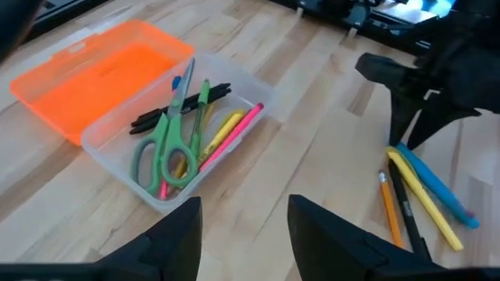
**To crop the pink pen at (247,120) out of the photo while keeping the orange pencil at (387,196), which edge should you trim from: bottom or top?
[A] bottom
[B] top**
[B]

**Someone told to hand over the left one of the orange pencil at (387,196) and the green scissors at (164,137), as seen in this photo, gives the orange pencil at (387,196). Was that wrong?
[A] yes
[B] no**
[A]

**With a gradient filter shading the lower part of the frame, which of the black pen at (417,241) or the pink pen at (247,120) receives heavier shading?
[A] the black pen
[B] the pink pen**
[A]

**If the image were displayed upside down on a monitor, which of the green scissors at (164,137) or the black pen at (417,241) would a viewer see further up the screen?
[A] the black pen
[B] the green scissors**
[A]

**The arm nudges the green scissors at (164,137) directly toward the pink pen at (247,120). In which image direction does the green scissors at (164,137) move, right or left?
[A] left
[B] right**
[B]

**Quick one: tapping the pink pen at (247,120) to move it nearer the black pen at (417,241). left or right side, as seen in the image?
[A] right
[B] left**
[B]

